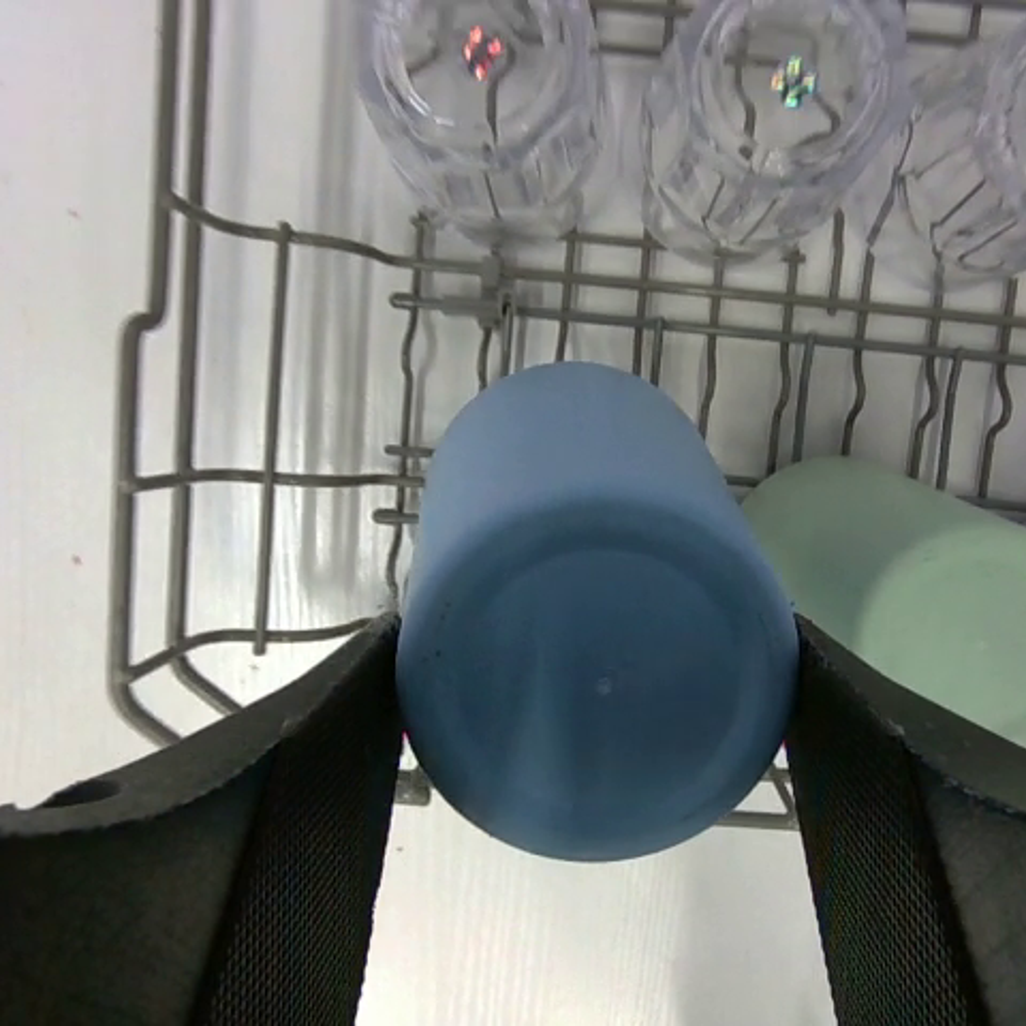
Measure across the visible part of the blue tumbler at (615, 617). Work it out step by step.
True span: about 5.8 cm
Endpoints: (408, 583), (796, 648)
Apparent span = sqrt((796 - 408)^2 + (648 - 583)^2) = 393 px
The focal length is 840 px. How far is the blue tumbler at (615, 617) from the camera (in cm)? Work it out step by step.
Distance = focal length * true span / apparent span = 840 * 5.8 / 393 = 12.4 cm
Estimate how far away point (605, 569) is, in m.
0.117
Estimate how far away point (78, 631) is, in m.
0.342
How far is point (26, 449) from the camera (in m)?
0.333
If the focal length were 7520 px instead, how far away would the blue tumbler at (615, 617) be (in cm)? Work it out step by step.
Distance = focal length * true span / apparent span = 7520 * 5.8 / 393 = 111.0 cm
